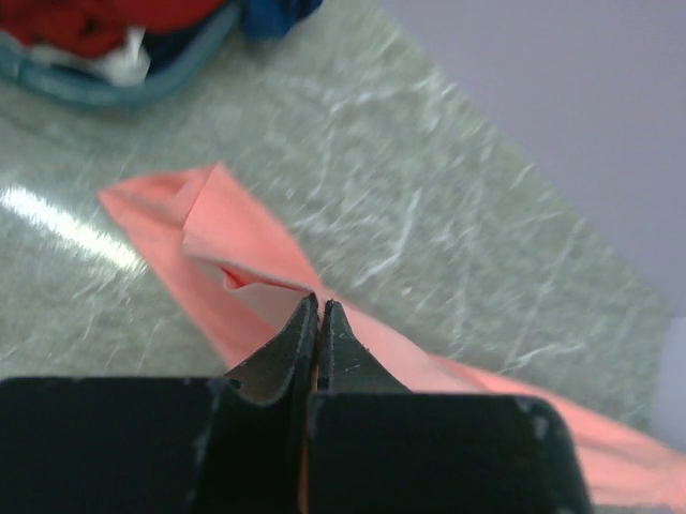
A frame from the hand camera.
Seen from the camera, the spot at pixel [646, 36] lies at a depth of 0.427 m.
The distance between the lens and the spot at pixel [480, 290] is 0.556 m.
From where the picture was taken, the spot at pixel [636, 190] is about 0.604 m away.
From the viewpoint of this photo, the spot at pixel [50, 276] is 0.319 m away.
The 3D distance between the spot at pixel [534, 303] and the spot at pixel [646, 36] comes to 0.347 m.
